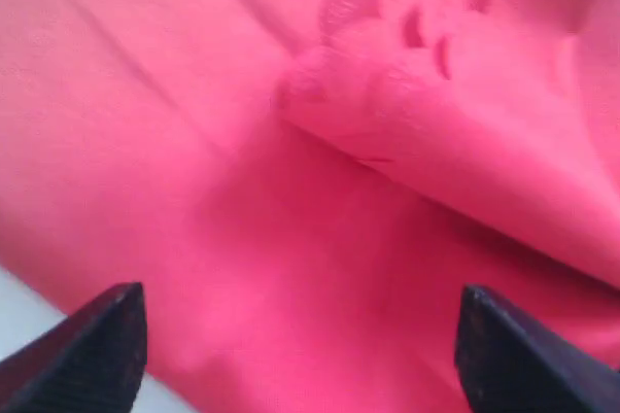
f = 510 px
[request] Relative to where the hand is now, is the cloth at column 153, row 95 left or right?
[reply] I'd say left.
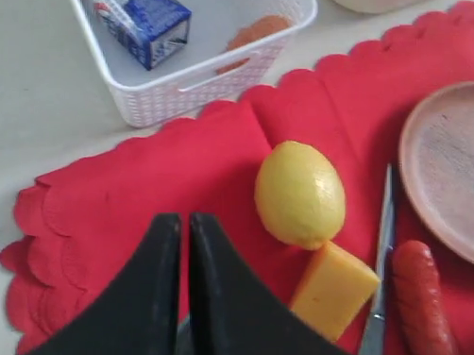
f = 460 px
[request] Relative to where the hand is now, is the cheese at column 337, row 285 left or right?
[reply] I'd say right.
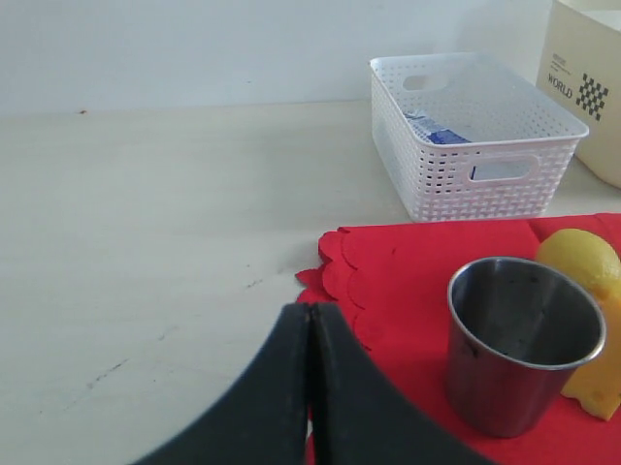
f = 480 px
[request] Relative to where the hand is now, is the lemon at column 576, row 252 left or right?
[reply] I'd say right.
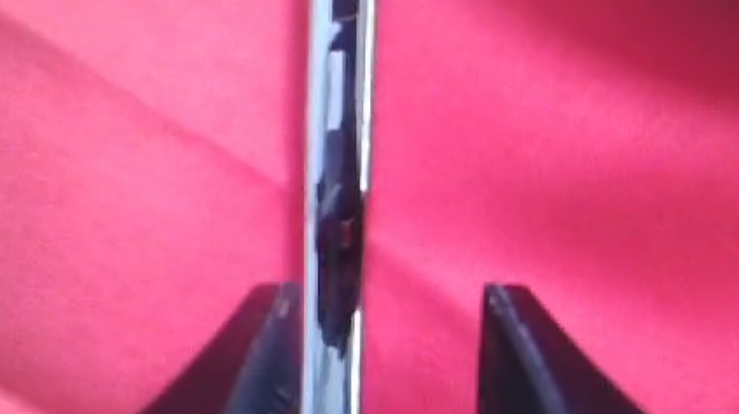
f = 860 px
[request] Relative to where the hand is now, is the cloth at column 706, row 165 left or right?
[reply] I'd say right.
